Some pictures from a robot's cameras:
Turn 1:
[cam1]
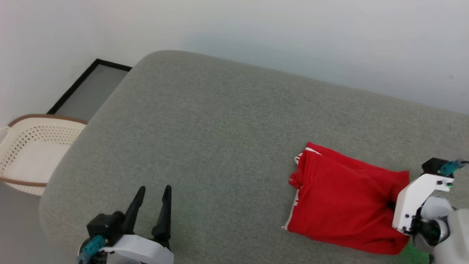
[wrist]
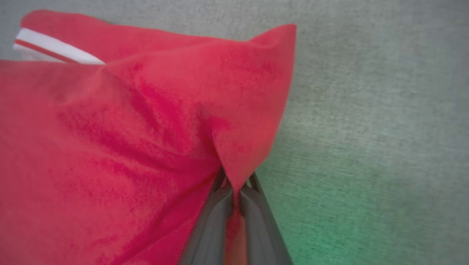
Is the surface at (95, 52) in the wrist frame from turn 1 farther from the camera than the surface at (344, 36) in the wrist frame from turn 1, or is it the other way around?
surface at (95, 52) in the wrist frame from turn 1
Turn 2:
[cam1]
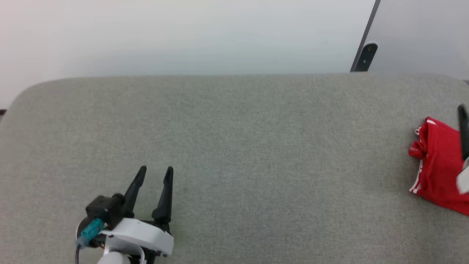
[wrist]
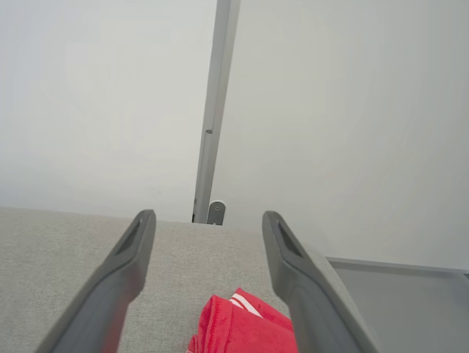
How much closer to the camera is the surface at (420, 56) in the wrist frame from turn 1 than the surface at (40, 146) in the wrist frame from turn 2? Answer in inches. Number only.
17.3
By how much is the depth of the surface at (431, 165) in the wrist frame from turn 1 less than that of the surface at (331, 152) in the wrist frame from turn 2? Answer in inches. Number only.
22.1
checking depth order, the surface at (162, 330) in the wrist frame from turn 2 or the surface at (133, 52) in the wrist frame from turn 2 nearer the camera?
surface at (162, 330) in the wrist frame from turn 2
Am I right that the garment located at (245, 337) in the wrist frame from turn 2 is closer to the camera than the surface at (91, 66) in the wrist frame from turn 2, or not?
Yes
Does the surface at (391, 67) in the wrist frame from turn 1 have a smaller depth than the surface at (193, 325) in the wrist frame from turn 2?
Yes
